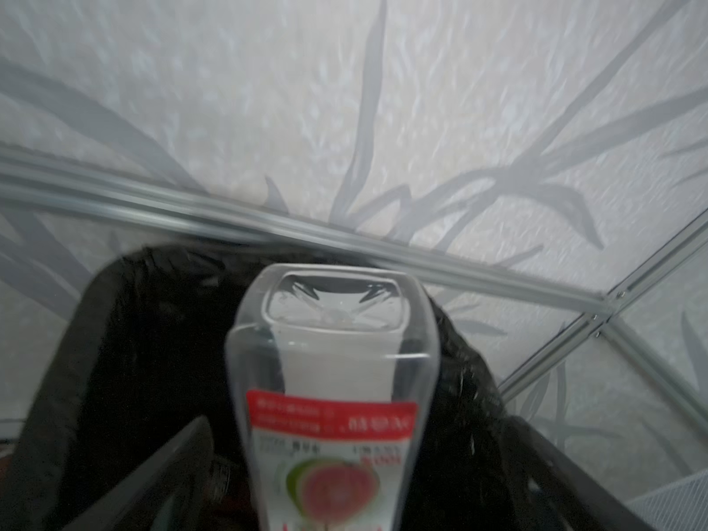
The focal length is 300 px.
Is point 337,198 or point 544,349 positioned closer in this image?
point 337,198

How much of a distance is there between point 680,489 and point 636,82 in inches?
22.48

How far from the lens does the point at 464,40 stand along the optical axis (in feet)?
0.85

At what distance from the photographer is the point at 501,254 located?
0.46m

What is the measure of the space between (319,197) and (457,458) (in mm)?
274

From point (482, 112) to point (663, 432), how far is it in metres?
0.63

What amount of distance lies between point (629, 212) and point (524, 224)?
188 millimetres

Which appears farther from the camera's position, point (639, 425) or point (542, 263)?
point (639, 425)

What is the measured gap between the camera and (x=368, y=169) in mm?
317

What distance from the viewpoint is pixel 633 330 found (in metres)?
0.57

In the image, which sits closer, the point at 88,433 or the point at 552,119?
the point at 88,433

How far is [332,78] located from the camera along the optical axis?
255mm

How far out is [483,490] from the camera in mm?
245

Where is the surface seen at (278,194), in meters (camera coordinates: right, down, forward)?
(-0.078, -0.069, 0.311)

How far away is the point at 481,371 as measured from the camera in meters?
0.28

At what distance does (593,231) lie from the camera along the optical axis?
469 millimetres

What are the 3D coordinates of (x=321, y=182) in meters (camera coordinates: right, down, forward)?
(-0.034, -0.081, 0.313)

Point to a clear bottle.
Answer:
(333,459)
